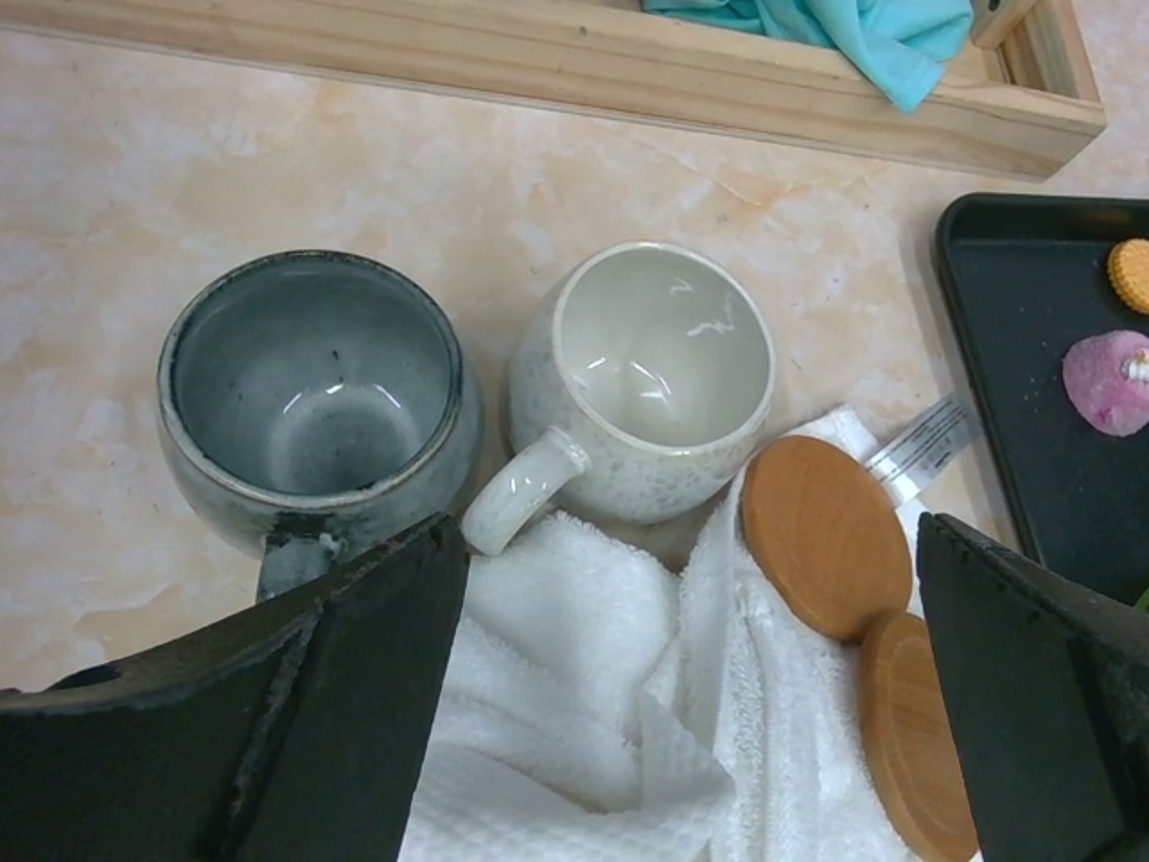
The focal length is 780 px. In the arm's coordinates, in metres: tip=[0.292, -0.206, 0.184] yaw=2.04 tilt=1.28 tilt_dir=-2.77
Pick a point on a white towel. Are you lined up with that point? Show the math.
White towel: pixel (647, 737)
Going straight down, the gripper lands at: (591, 617)
Error right in the picture: about 0.017 m
Error up in the picture: about -0.035 m
Picture right, in the arm's axes = (cos(yaw), sin(yaw)) = (cos(2.04), sin(2.04)) = (-0.452, 0.892)
Picture up, in the arm's axes = (-sin(yaw), cos(yaw)) = (-0.892, -0.452)
Move = error right * picture right + error up * picture up = 0.017 * (-0.452, 0.892) + (-0.035) * (-0.892, -0.452) = (0.024, 0.031) m
New position = tip + move = (0.292, -0.206) + (0.024, 0.031) = (0.316, -0.175) m
Distance to move = sqrt(0.024^2 + 0.031^2) = 0.039 m
Lined up (within 0.02 m)? 0.039 >= 0.02, so no
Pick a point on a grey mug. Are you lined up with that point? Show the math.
Grey mug: pixel (320, 395)
Going straight down, the gripper lands at: (591, 617)
Error right in the picture: about -0.099 m
Error up in the picture: about 0.086 m
Picture right, in the arm's axes = (cos(yaw), sin(yaw)) = (cos(2.04), sin(2.04)) = (-0.452, 0.892)
Picture up, in the arm's axes = (-sin(yaw), cos(yaw)) = (-0.892, -0.452)
Move = error right * picture right + error up * picture up = -0.099 * (-0.452, 0.892) + 0.086 * (-0.892, -0.452) = (-0.032, -0.127) m
New position = tip + move = (0.292, -0.206) + (-0.032, -0.127) = (0.260, -0.333) m
Distance to move = sqrt((-0.032)^2 + (-0.127)^2) = 0.131 m
Lined up (within 0.02 m)? 0.131 >= 0.02, so no
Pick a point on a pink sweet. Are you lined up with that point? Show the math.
Pink sweet: pixel (1117, 403)
Going straight down, the gripper lands at: (591, 617)
Error right in the picture: about 0.277 m
Error up in the picture: about 0.128 m
Picture right, in the arm's axes = (cos(yaw), sin(yaw)) = (cos(2.04), sin(2.04)) = (-0.452, 0.892)
Picture up, in the arm's axes = (-sin(yaw), cos(yaw)) = (-0.892, -0.452)
Move = error right * picture right + error up * picture up = 0.277 * (-0.452, 0.892) + 0.128 * (-0.892, -0.452) = (-0.239, 0.189) m
New position = tip + move = (0.292, -0.206) + (-0.239, 0.189) = (0.053, -0.017) m
Distance to move = sqrt((-0.239)^2 + 0.189^2) = 0.305 m
Lined up (within 0.02 m)? 0.305 >= 0.02, so no
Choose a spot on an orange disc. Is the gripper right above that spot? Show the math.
Orange disc: pixel (826, 543)
Going straight down, the gripper lands at: (591, 617)
Error right in the picture: about 0.101 m
Error up in the picture: about 0.040 m
Picture right, in the arm's axes = (cos(yaw), sin(yaw)) = (cos(2.04), sin(2.04)) = (-0.452, 0.892)
Picture up, in the arm's axes = (-sin(yaw), cos(yaw)) = (-0.892, -0.452)
Move = error right * picture right + error up * picture up = 0.101 * (-0.452, 0.892) + 0.040 * (-0.892, -0.452) = (-0.081, 0.072) m
New position = tip + move = (0.292, -0.206) + (-0.081, 0.072) = (0.211, -0.134) m
Distance to move = sqrt((-0.081)^2 + 0.072^2) = 0.108 m
Lined up (within 0.02 m)? 0.108 >= 0.02, so no
